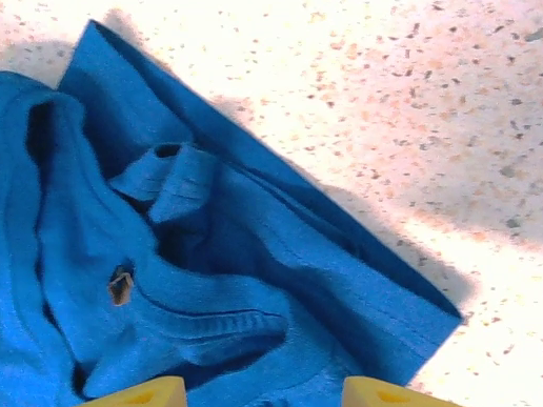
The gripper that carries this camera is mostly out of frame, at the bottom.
Question: After going 1 inch forward, am I still short of the blue cloth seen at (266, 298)? Reply YES or NO.
Answer: YES

